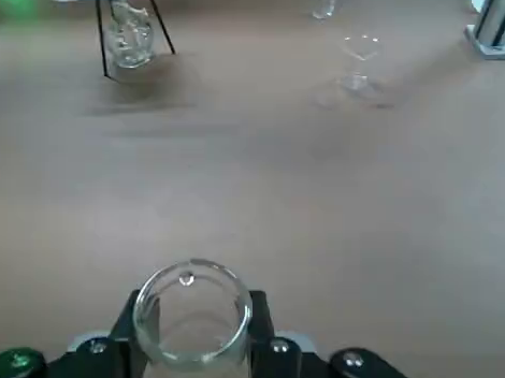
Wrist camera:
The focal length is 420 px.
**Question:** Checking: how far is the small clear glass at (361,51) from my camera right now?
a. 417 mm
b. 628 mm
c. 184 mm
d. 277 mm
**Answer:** b

